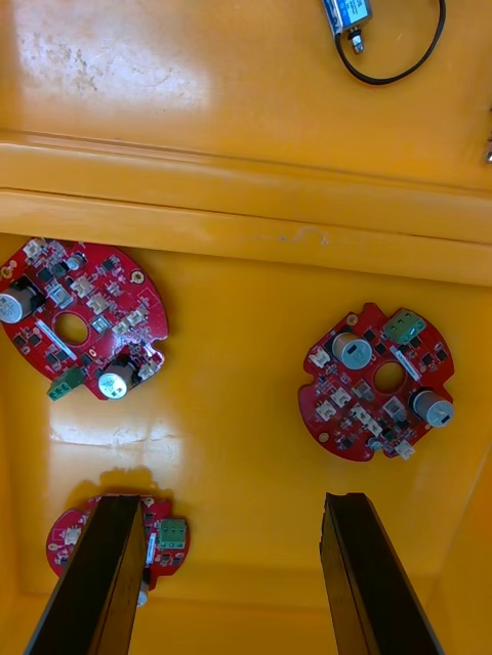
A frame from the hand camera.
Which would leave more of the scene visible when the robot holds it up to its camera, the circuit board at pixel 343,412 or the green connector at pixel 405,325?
The green connector.
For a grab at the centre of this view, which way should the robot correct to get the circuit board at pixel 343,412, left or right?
Right.
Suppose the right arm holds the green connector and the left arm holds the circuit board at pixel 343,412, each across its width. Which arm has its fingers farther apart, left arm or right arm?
Left arm.
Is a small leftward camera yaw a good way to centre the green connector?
No.
